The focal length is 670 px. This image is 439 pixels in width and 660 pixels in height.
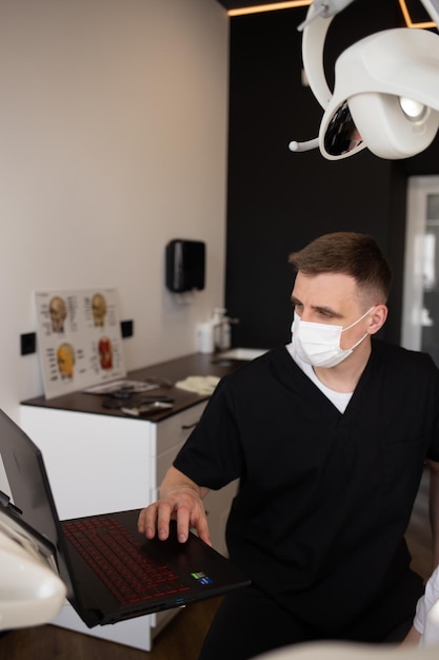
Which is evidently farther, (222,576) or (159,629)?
(159,629)

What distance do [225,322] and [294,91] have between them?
147 centimetres

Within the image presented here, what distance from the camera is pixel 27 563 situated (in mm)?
717

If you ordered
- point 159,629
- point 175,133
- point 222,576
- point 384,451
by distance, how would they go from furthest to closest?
point 175,133, point 159,629, point 384,451, point 222,576

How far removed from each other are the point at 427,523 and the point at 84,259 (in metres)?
2.33

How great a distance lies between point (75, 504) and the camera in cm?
257

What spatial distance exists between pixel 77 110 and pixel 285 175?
165 cm

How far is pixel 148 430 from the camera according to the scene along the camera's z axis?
2.45 m

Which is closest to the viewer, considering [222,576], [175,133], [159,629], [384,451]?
[222,576]

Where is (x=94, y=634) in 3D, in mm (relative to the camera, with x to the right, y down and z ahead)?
(-478, 1158, 2559)

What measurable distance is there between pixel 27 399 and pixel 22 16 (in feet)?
4.79

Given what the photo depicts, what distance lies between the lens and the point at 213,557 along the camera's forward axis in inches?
46.5

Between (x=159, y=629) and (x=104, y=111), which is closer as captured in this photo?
(x=159, y=629)

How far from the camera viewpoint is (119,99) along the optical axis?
3.19 metres

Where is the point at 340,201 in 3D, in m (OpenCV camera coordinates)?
(0.73, -0.78, 4.07)

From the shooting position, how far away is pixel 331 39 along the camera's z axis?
9.36 ft

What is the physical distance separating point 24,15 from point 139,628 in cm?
234

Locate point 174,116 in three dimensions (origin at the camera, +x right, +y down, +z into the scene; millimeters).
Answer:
(-249, -1173, 3691)

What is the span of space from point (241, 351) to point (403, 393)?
268 cm

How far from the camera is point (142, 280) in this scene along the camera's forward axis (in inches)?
137

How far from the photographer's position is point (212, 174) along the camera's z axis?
4.18 m

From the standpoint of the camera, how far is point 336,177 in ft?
13.3

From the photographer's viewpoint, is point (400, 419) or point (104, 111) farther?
point (104, 111)
